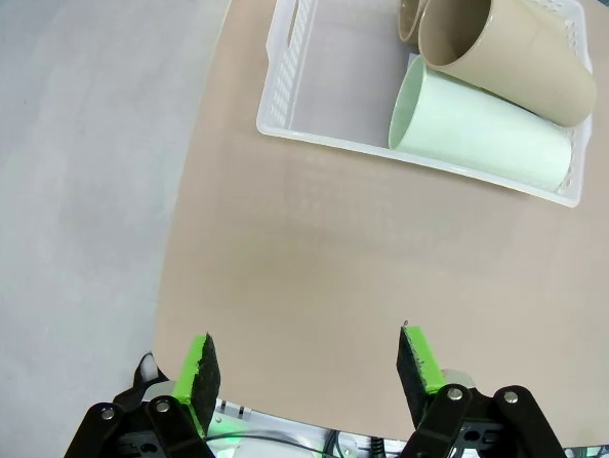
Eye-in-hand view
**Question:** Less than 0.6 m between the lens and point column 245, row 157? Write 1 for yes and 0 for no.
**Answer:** 1

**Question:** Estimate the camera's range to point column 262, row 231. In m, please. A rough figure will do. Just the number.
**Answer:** 0.36

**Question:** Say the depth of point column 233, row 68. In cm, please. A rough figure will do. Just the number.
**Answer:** 35

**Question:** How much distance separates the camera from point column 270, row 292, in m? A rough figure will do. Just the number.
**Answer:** 0.36

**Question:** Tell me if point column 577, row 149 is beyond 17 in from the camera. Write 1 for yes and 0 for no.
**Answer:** 0

